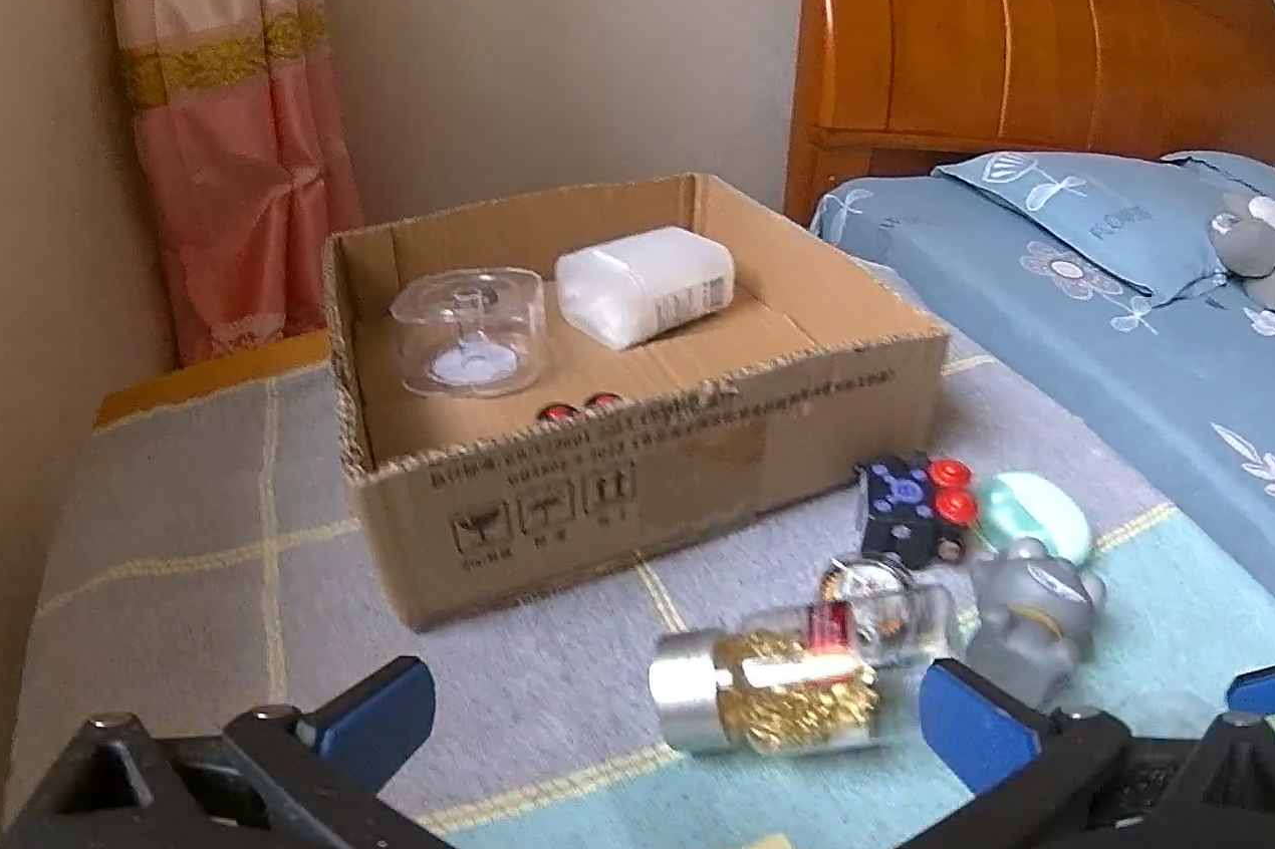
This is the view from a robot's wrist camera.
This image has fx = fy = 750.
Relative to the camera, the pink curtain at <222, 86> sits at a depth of 55 centimetres.
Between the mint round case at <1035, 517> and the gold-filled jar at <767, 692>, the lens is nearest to the gold-filled jar.
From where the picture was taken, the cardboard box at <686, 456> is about 28 centimetres away.
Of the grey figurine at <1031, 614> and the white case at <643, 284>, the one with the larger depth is the white case.
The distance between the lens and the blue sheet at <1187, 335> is 75 centimetres.
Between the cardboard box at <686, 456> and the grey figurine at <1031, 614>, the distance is 14 centimetres.
